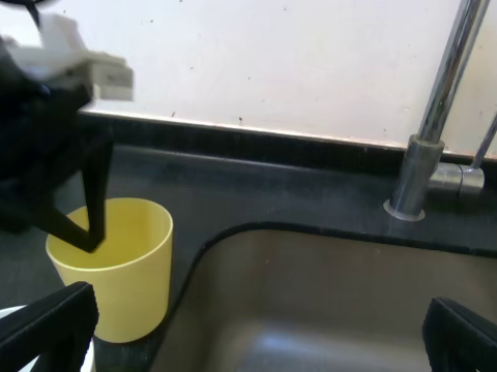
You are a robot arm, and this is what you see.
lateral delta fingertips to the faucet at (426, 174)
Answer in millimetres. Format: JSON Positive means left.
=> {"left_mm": -176}
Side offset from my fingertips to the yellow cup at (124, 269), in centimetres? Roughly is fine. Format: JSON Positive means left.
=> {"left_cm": 8}
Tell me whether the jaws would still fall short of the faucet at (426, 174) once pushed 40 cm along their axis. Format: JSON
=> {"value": false}
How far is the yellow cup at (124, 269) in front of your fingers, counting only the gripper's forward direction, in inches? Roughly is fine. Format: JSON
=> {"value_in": 3}
